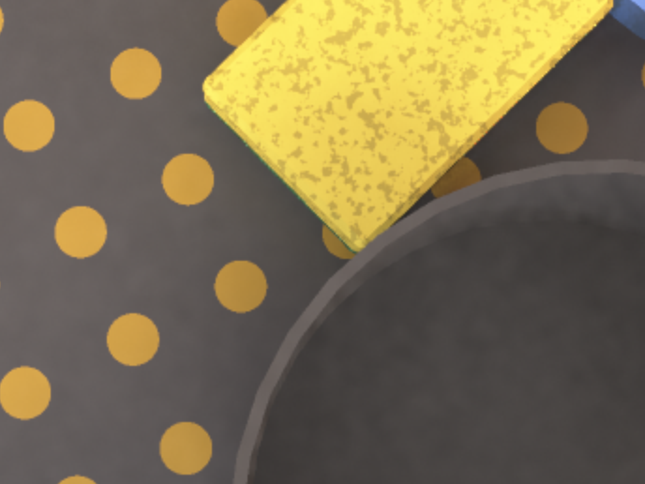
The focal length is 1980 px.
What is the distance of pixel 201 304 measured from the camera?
539 mm

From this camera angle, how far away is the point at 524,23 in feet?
1.713

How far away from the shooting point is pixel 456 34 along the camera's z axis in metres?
0.521

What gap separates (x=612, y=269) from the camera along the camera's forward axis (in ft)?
1.772

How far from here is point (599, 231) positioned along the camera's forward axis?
0.541 m
